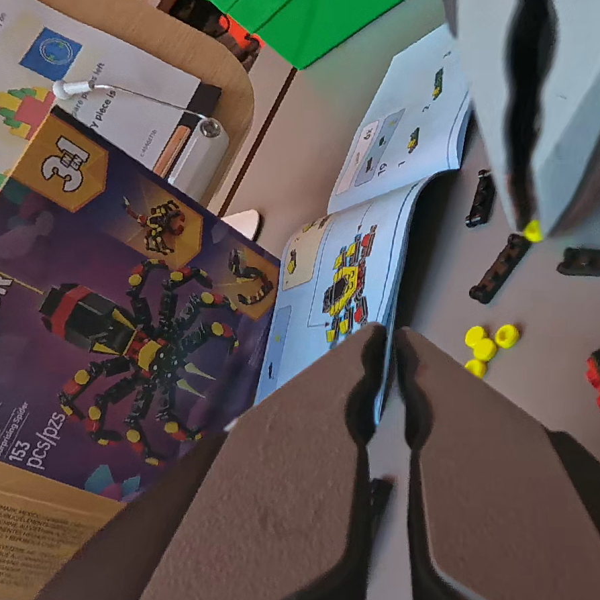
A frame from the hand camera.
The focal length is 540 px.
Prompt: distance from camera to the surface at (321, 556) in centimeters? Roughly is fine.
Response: 7 cm

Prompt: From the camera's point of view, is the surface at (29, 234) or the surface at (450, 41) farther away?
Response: the surface at (450, 41)

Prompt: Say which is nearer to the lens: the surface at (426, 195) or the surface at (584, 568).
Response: the surface at (584, 568)

